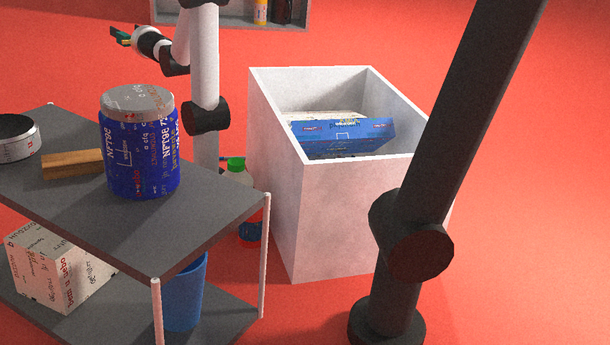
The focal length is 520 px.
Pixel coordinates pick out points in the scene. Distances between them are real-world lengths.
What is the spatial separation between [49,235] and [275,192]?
13.76 inches

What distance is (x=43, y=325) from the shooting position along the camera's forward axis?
0.69m

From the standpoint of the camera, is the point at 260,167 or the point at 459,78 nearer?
the point at 459,78

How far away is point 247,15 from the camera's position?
211.7 cm

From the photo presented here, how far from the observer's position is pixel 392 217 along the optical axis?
62.2cm

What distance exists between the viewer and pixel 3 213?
904 millimetres

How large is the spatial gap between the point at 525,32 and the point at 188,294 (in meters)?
0.49

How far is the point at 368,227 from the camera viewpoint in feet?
2.62

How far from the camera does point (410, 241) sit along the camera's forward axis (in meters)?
0.59

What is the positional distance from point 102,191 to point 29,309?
0.764 feet

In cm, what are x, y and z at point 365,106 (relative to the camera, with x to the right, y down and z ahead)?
(13.0, -14.2, 110.0)

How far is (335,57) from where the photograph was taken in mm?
1809

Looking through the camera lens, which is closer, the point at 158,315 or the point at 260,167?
the point at 158,315

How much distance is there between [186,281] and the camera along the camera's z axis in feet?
2.11

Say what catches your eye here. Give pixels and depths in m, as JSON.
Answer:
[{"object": "block", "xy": [72, 164], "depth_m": 0.629}, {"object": "jar", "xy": [139, 141], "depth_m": 0.560}, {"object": "box", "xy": [342, 135], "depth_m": 0.879}]

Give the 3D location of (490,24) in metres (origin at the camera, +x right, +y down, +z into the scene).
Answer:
(0.178, -0.143, 0.495)

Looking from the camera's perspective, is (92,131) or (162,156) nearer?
(162,156)

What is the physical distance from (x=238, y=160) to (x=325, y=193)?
20.8 cm
